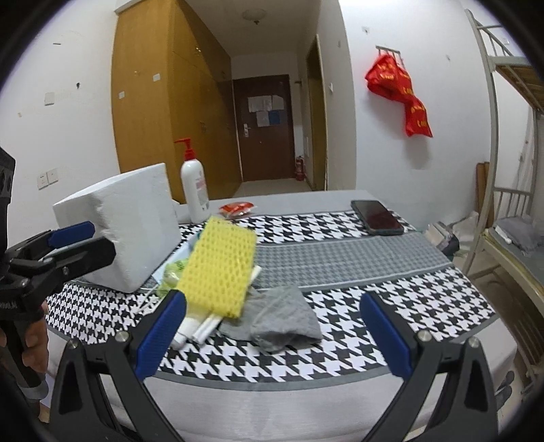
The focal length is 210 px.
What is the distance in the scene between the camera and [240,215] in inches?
18.89

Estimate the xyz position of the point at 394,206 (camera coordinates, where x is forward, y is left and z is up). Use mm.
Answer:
(1367, -914, 188)

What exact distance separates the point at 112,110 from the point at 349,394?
205.5 cm

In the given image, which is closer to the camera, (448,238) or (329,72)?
(448,238)

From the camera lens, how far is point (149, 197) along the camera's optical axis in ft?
0.956

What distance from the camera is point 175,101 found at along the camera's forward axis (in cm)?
125.2

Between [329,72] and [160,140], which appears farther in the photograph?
[329,72]

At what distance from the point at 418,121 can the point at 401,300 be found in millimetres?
1396

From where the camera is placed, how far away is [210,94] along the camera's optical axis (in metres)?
2.032

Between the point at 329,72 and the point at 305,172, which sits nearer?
the point at 329,72

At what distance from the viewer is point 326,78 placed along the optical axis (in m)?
1.494

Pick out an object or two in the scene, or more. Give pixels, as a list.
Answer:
- houndstooth cloth (391, 305)

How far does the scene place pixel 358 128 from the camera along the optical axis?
1138 mm

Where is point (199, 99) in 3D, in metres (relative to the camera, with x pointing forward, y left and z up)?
(1.709, 0.742, 1.334)

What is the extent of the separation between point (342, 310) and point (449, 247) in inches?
58.96

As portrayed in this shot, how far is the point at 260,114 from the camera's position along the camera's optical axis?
11.098 feet

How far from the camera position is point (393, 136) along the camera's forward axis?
1.136 meters

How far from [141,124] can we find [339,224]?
1608mm
